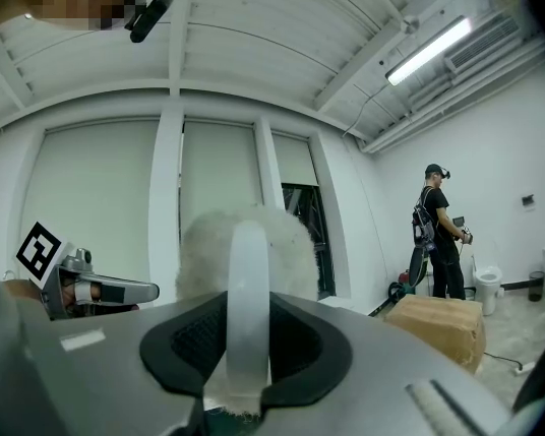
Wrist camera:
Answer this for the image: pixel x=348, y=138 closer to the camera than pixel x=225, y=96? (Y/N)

N

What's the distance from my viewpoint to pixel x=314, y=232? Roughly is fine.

2.0 m

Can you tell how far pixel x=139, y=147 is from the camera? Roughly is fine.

1.0 m

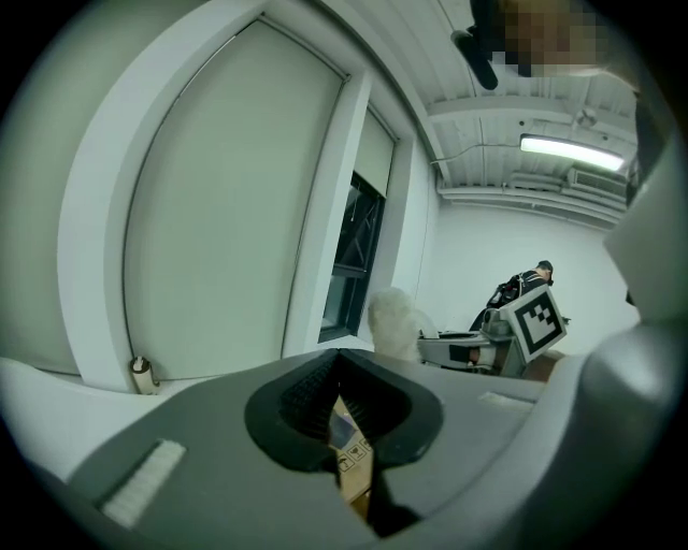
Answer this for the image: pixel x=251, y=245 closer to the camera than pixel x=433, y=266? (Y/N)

Y

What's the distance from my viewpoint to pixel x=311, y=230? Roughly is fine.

0.8 m

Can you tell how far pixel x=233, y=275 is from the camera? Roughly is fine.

0.7 m

